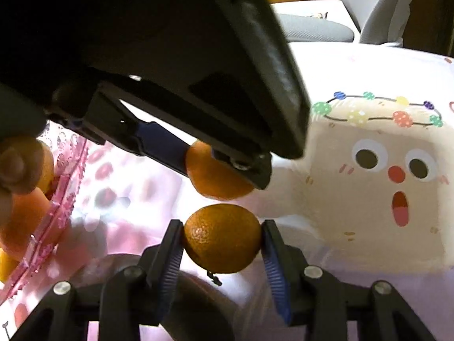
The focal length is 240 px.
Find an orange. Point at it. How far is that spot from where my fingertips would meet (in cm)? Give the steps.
Where the fingertips would meet: at (224, 229), depth: about 12.9 cm
Orange: at (221, 236), depth: about 10.4 cm
Ahead = object depth - fingertip depth = 10.4 - 12.9 = -2.5 cm
Right of the fingertips: about -0.1 cm
Down from the fingertips: about -0.4 cm
Straight-line distance = sqrt(ahead^2 + right^2 + down^2) = sqrt((-2.5)^2 + (-0.1)^2 + (-0.4)^2) = 2.5 cm
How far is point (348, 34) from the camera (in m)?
0.258
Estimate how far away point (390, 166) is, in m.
0.148
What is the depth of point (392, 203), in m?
0.133
